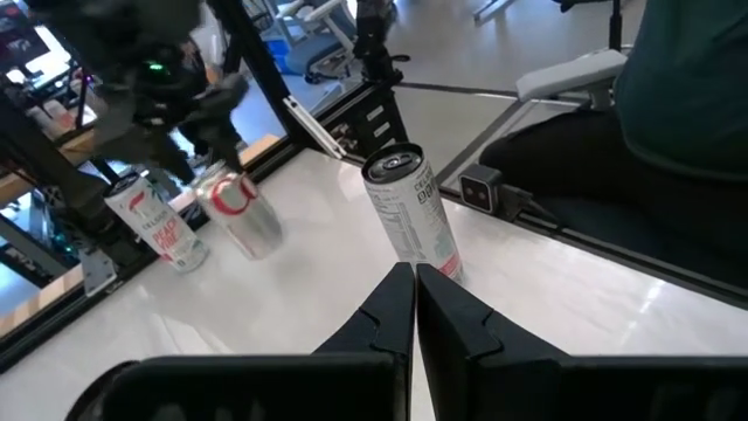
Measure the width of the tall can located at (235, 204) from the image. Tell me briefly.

roughly 0.061 metres

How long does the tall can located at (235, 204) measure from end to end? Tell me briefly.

Best guess, 0.131 metres.

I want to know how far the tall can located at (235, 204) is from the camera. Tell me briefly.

It's roughly 0.438 metres from the lens.

